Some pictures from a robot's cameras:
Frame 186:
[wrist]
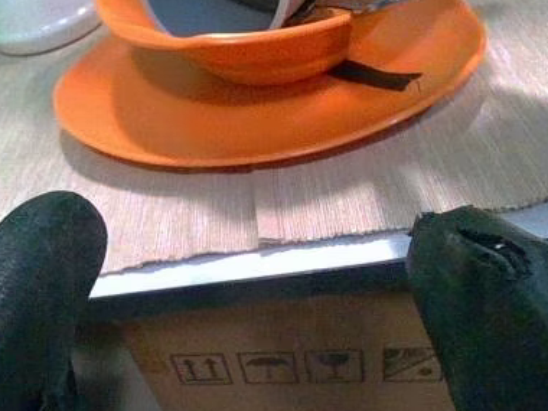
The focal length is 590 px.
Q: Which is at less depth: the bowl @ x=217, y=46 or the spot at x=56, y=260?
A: the spot at x=56, y=260
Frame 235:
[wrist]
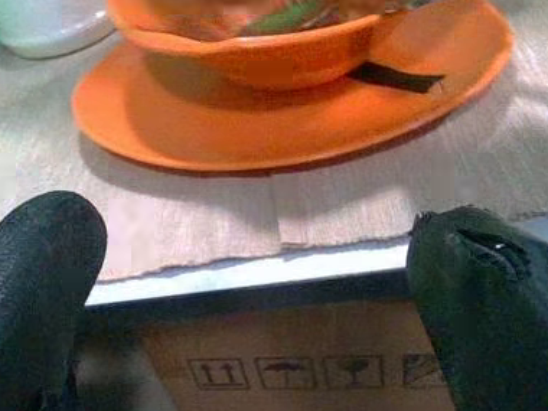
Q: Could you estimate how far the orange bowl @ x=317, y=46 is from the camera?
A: approximately 24.3 cm
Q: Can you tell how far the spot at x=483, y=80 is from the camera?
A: approximately 26.2 cm
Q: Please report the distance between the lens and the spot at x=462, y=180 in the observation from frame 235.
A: approximately 24.3 cm
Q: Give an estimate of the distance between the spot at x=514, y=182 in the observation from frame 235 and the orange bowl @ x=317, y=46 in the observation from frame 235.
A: approximately 9.4 cm
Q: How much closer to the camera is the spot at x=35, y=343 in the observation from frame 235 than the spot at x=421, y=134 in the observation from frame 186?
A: 19.8 cm
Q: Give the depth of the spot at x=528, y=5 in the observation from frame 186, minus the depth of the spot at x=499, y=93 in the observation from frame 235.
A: 5.7 cm
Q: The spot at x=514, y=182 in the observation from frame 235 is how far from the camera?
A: approximately 23.8 cm
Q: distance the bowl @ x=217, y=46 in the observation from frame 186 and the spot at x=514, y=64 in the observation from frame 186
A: approximately 15.1 cm
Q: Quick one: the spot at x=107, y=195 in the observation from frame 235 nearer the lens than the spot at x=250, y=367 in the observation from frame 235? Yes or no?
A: yes
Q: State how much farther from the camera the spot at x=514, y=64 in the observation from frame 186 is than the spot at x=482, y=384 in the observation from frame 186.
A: approximately 21.3 cm
